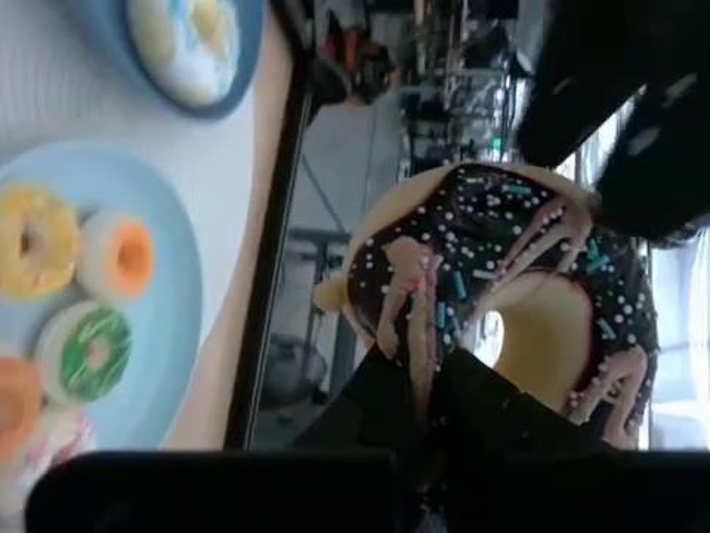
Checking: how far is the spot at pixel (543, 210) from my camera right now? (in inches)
4.3
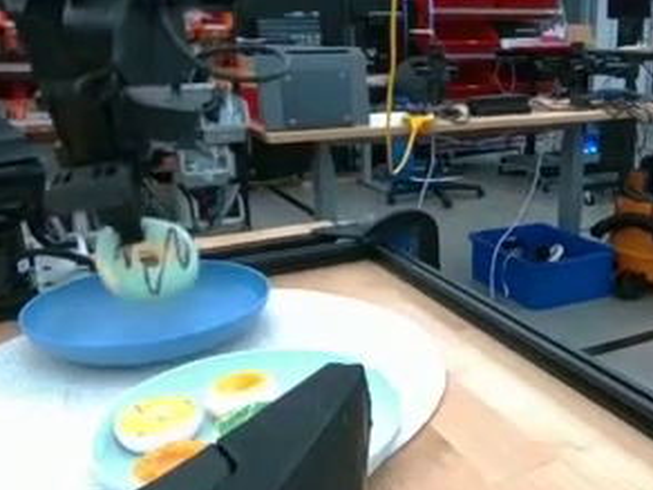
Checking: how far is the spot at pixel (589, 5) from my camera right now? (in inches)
196.4
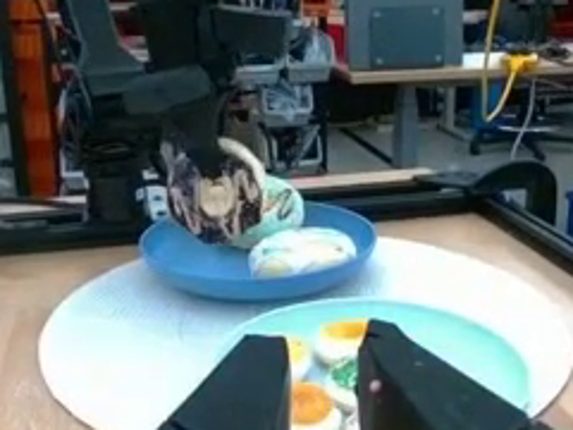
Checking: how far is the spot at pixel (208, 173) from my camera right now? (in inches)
24.1
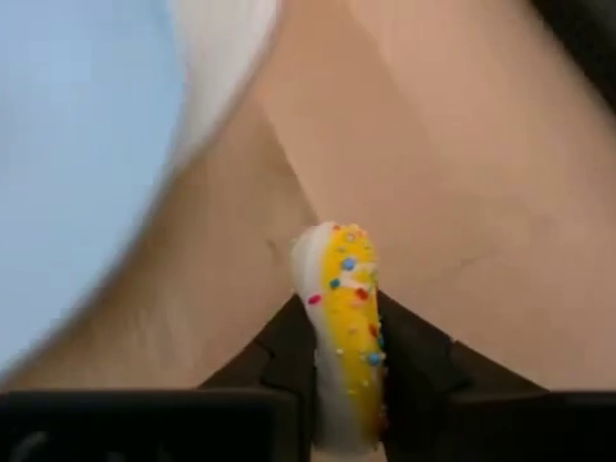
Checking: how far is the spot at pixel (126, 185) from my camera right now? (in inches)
4.5
